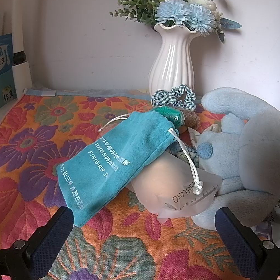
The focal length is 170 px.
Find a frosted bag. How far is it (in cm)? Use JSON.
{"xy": [172, 187], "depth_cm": 13.1}
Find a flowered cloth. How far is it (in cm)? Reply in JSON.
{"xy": [117, 265], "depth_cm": 11.4}
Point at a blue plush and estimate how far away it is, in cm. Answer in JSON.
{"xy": [255, 162], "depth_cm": 10.1}
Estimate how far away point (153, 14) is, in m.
0.21
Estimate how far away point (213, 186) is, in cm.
13.3
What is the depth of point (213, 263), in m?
0.12
